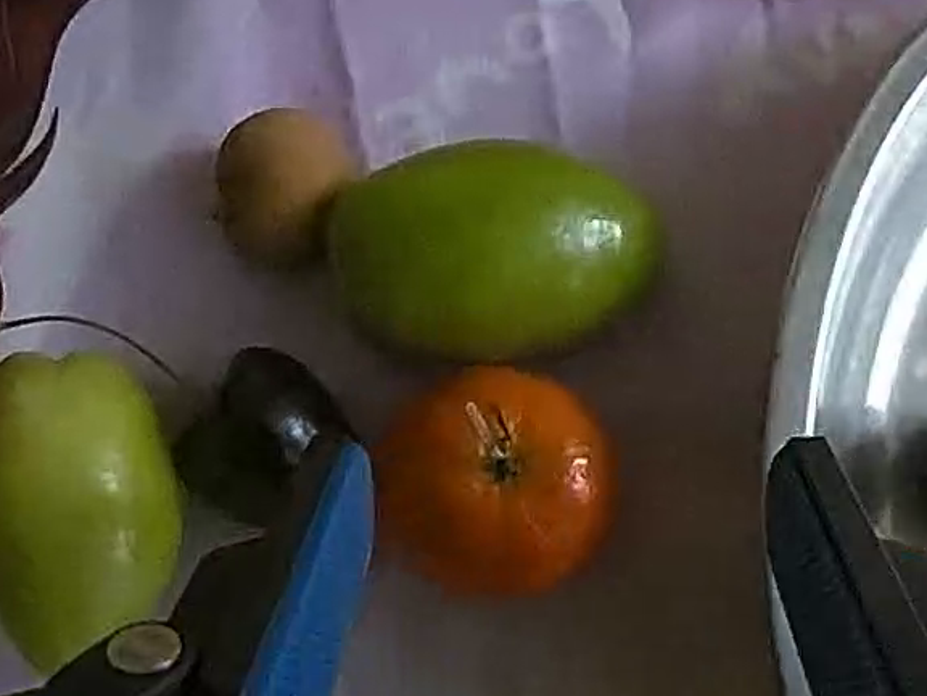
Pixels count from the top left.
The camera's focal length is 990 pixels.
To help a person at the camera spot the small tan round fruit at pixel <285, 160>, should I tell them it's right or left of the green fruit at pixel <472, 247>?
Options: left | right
left
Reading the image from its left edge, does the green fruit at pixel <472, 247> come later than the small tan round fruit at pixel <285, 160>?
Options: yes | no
yes
